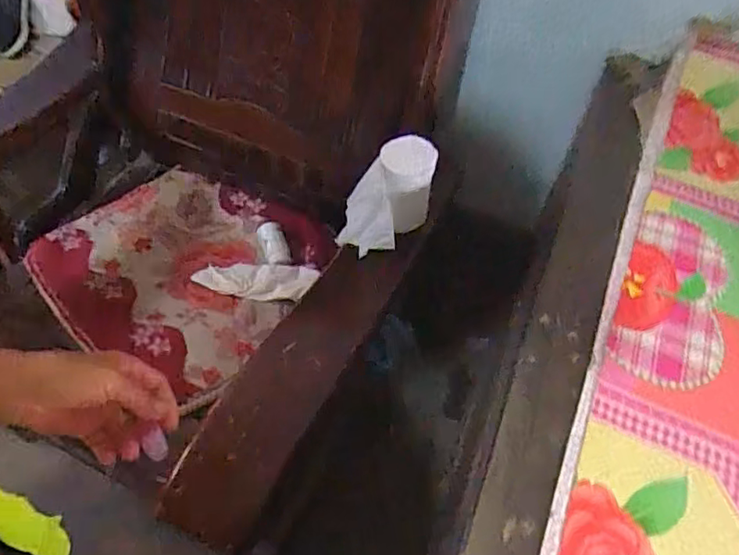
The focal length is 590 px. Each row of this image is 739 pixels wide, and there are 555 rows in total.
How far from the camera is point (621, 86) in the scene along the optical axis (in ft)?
2.915

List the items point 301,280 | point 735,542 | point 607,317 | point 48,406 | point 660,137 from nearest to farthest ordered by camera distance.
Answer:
point 48,406 → point 735,542 → point 607,317 → point 660,137 → point 301,280

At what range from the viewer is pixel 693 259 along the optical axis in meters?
0.691

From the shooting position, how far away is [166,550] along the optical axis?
0.593m

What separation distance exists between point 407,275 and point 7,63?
0.943m

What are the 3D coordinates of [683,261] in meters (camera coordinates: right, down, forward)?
(0.367, -0.019, 0.690)

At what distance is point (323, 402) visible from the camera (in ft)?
2.207

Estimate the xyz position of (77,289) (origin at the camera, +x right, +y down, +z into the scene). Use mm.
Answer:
(-537, 22, 1086)

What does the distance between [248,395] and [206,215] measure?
0.624 meters

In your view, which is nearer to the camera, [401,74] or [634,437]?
[634,437]

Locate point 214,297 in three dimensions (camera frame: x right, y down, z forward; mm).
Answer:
(-283, 36, 1077)

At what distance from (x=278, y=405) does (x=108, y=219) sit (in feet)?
2.381

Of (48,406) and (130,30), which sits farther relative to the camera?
(130,30)

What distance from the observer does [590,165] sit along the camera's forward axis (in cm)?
81.7

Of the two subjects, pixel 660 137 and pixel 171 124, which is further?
pixel 171 124

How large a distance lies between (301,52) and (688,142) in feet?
1.871

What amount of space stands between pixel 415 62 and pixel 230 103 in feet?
1.114

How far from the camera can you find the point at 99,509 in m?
0.594

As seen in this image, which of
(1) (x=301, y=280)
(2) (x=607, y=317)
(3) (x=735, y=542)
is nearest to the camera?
(3) (x=735, y=542)

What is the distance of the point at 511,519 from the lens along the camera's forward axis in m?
0.514

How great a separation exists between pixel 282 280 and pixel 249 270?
0.071 metres

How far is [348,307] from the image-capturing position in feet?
2.769

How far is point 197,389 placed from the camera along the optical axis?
3.126 ft
